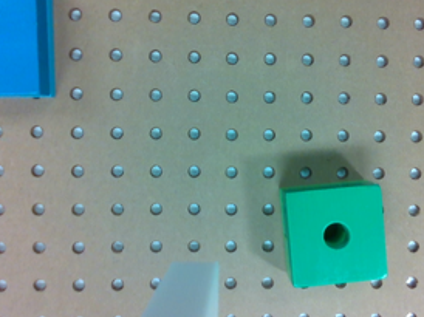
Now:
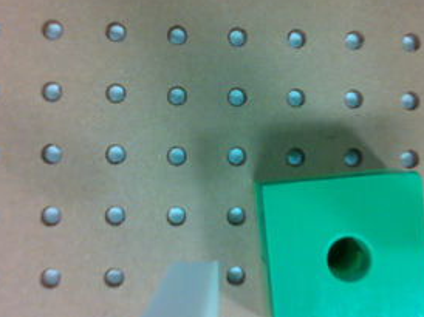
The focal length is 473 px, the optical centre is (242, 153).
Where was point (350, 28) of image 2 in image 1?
[341, 90]
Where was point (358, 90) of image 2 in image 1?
[346, 130]
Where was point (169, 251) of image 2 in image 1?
[227, 230]
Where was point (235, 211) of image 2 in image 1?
[268, 206]
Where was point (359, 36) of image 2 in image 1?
[347, 95]
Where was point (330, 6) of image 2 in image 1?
[328, 77]
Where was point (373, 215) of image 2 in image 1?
[351, 211]
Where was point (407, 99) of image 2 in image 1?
[378, 135]
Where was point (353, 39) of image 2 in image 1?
[343, 96]
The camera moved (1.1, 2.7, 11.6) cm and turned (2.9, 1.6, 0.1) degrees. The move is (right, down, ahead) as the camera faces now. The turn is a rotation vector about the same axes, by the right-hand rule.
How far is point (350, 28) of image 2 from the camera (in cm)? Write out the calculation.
In image 1: (341, 90)
Lens distortion: small
With the camera's turn undone = (341, 90) rotated by (-2.9, -1.6, -0.1) degrees = (327, 114)
Disparity in y = 114 - 28 = 86 px
Pixels from centre = 114 - 153 = -39 px
Depth = (focal length * move down - pixels from centre * move ahead) / disparity = (473 * 2.7 - (-39) * 11.6) / 86 = (1277.1 - (-452.4)) / 86 = 1729.5 / 86 = 20.1 cm
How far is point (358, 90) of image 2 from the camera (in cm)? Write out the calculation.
In image 1: (346, 130)
Lens distortion: small
With the camera's turn undone = (346, 130) rotated by (-2.9, -1.6, -0.1) degrees = (332, 154)
Disparity in y = 154 - 90 = 64 px
Pixels from centre = 154 - 153 = 1 px
Depth = (focal length * move down - pixels from centre * move ahead) / disparity = (473 * 2.7 - 1 * 11.6) / 64 = (1277.1 - 11.6) / 64 = 1265.5 / 64 = 19.8 cm
